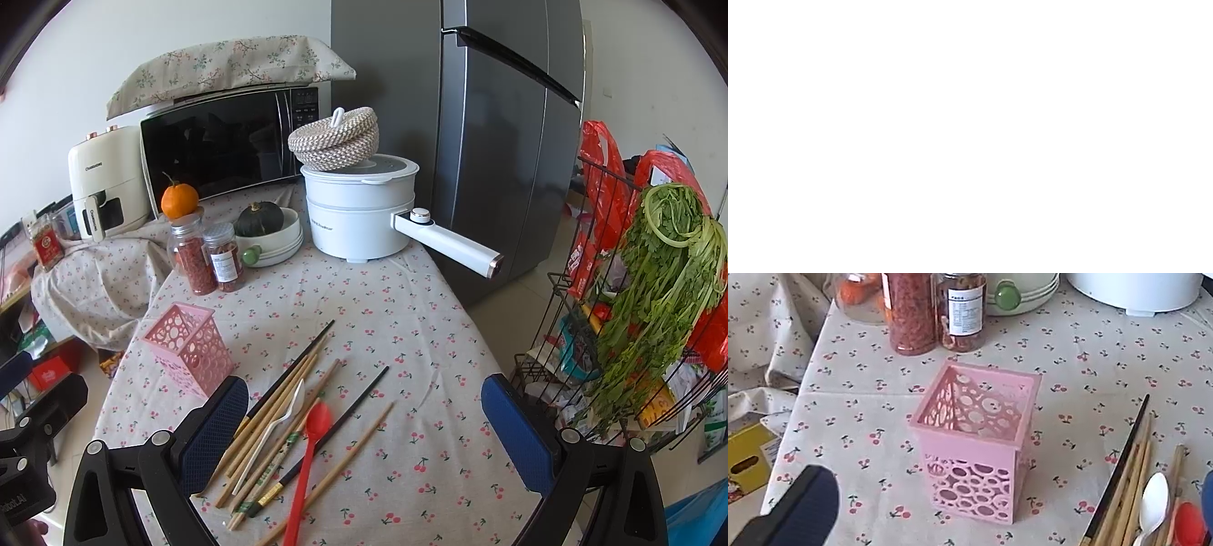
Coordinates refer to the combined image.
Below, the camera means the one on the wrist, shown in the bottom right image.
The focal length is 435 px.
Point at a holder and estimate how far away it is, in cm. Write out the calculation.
Position in the image: (978, 448)
Edge pixels: (910, 429), (1026, 450)
Size in pixels = √((1026 - 910)² + (450 - 429)²) = 118 px
Actual size ≈ 7.7 cm
Distance from the camera = focal length · actual size / size in pixels = 435 · 7.7 / 118 = 28.4 cm
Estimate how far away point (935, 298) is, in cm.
48.0
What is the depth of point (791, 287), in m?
0.591
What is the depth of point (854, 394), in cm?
43.5
